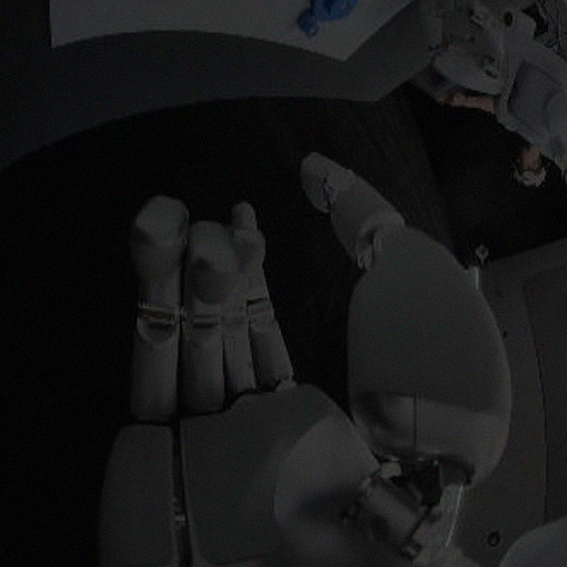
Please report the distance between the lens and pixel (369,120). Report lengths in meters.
1.28 meters
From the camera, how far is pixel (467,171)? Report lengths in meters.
2.25 meters
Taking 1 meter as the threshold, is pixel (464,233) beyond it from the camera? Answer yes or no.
yes
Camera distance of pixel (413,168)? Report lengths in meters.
1.89 meters
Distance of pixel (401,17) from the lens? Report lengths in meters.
0.24 meters
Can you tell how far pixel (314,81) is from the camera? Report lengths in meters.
0.35 meters
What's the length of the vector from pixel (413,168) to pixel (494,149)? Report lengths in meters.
1.45 meters
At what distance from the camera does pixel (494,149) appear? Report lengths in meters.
1.95 meters
